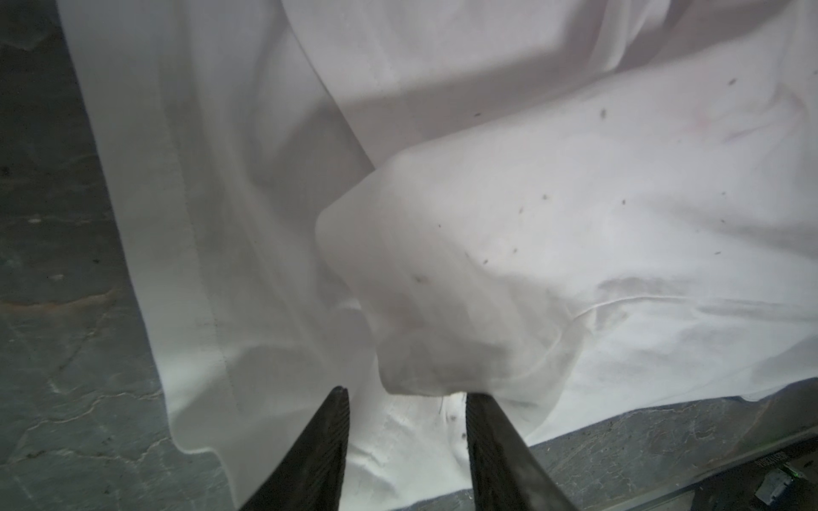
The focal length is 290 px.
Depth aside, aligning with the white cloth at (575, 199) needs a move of 6.0 centimetres to the right and 5.6 centimetres up.
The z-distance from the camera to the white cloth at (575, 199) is 10.1 centimetres.
